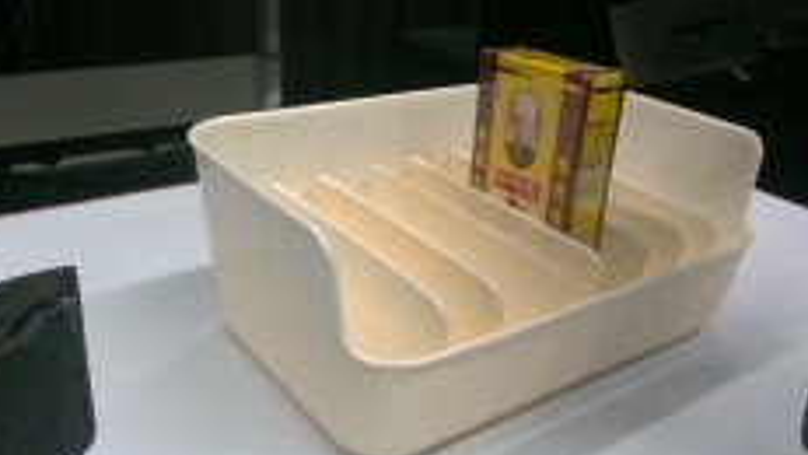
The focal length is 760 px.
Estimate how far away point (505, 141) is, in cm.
32.0
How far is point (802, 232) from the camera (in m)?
0.486
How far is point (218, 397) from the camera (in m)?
0.304
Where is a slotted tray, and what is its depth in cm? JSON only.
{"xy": [285, 278], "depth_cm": 26.2}
